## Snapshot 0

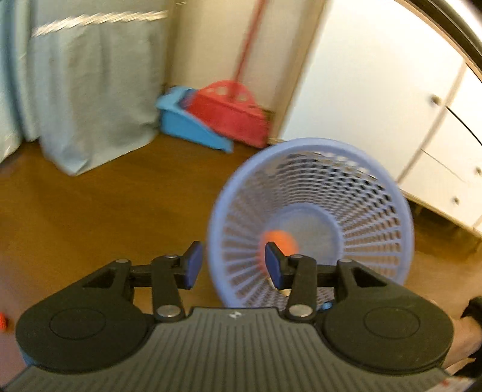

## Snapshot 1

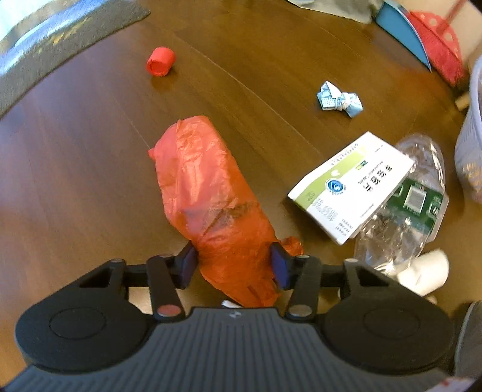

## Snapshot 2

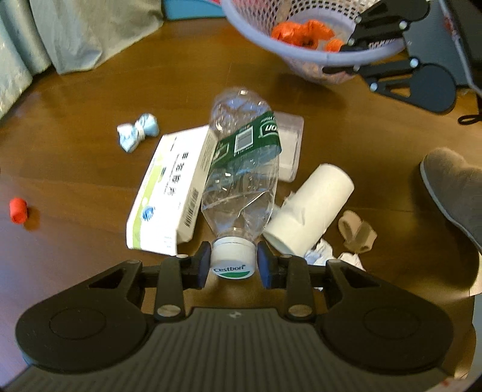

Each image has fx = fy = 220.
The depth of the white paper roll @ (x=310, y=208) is 209 mm.
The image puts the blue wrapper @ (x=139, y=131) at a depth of 274 mm.
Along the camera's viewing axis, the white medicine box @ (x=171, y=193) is 206 mm out.
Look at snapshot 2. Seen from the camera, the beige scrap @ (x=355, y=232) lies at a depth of 209 mm.
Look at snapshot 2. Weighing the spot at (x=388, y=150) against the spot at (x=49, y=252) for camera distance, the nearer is the spot at (x=49, y=252).
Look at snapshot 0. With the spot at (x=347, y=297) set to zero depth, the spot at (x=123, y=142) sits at 471 mm.
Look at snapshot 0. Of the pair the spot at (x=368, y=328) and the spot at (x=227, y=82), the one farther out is the spot at (x=227, y=82).
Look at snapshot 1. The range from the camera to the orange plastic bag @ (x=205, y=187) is 125 mm.
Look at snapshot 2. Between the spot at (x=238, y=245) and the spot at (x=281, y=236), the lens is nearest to the spot at (x=238, y=245).
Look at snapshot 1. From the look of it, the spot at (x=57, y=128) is 217 mm from the camera.
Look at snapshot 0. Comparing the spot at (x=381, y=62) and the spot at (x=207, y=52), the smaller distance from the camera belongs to the spot at (x=381, y=62).
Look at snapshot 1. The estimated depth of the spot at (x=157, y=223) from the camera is 197 mm.
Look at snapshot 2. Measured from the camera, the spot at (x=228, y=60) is 385 mm away.
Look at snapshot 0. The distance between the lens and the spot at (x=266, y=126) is 642 mm.
